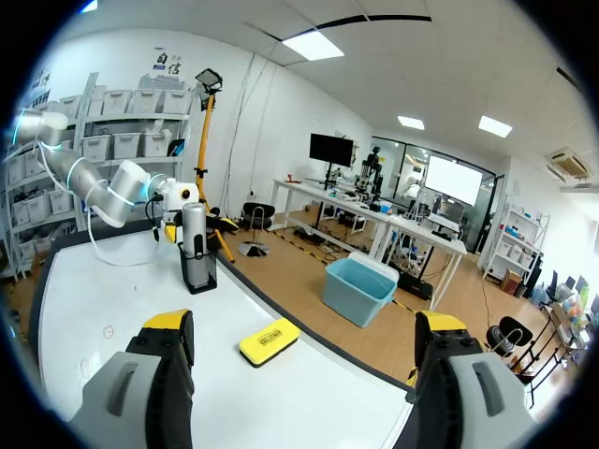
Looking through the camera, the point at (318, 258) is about 234.1 centimeters away.
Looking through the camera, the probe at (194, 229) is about 33.4 centimeters away.
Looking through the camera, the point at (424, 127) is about 373.1 centimeters away.
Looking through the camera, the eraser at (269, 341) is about 28.6 centimeters away.
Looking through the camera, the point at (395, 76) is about 206.5 centimeters away.
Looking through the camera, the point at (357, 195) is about 206.4 centimeters away.
